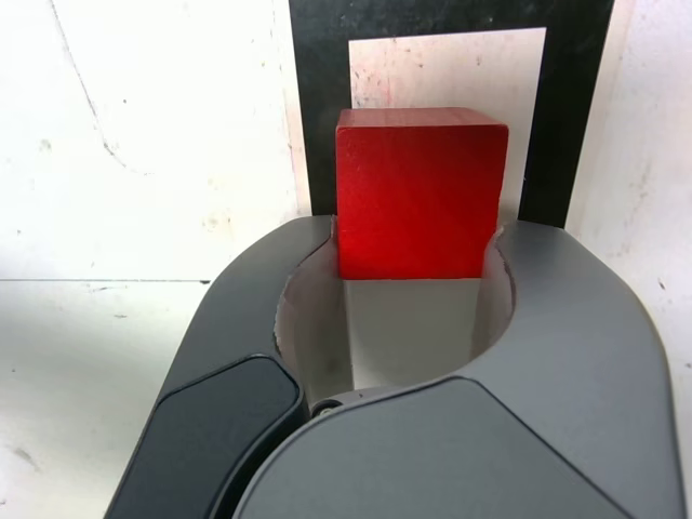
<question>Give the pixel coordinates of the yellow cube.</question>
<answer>I can't find the yellow cube in this picture.</answer>
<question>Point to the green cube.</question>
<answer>I can't tell, because I don't see any green cube.</answer>
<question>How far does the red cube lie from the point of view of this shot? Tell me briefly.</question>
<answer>Measured from the camera, the red cube is 11.6 cm away.</answer>
